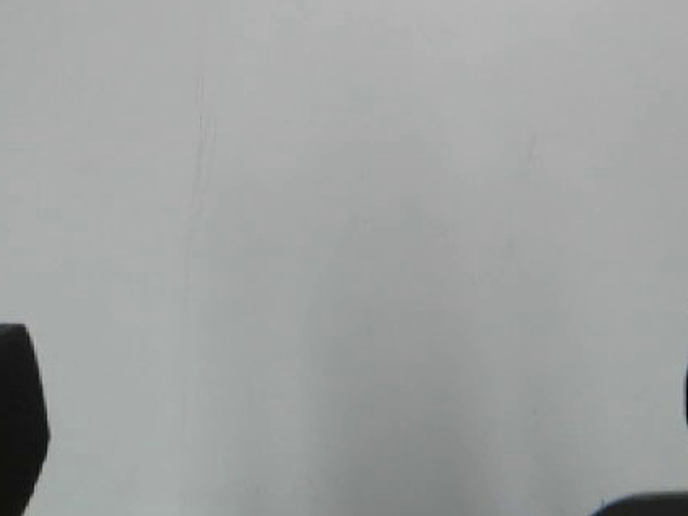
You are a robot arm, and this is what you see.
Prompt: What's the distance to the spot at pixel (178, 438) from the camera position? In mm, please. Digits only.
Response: 357

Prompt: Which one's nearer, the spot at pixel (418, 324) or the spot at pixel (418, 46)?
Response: spot at pixel (418, 324)

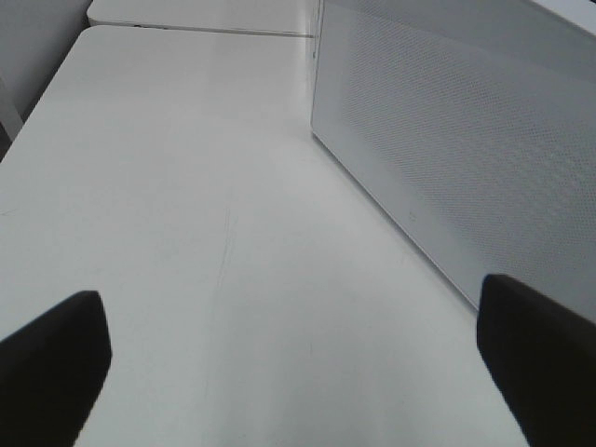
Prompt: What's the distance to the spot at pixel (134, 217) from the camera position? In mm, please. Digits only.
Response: 453

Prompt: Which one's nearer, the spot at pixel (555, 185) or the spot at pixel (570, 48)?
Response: spot at pixel (570, 48)

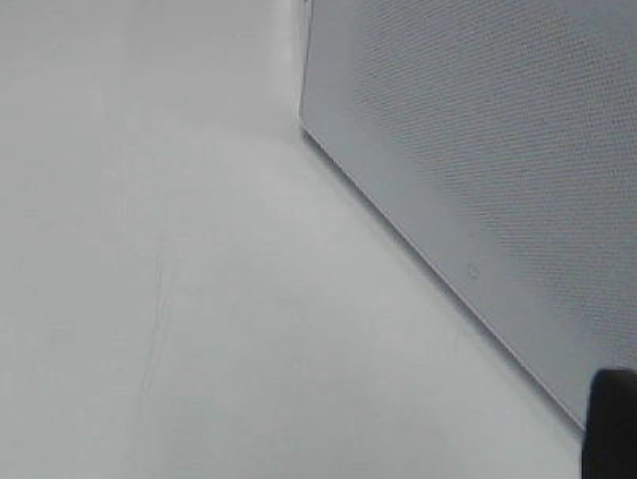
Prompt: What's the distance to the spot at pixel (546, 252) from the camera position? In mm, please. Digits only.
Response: 377

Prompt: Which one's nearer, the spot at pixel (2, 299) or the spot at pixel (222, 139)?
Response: spot at pixel (2, 299)

